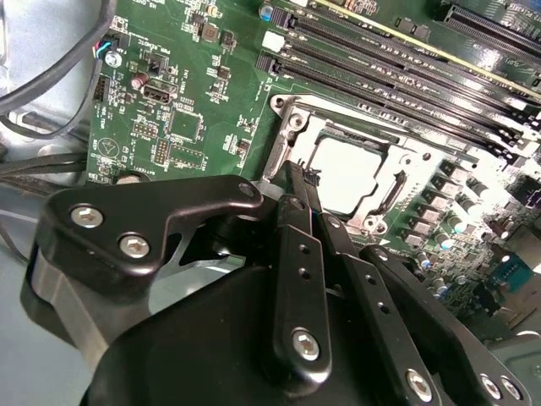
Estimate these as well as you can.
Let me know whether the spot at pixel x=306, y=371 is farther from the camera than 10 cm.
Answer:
no
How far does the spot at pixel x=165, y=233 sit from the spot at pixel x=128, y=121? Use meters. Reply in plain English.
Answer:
Taking depth into account, the spot at pixel x=128, y=121 and the spot at pixel x=165, y=233 are 0.131 m apart.
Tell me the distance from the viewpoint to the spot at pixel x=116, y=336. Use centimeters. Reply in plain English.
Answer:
In camera coordinates, the spot at pixel x=116, y=336 has a depth of 6.4 cm.
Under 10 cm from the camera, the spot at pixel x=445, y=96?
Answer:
no
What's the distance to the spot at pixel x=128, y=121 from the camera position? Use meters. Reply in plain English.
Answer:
In camera coordinates, the spot at pixel x=128, y=121 has a depth of 0.187 m.
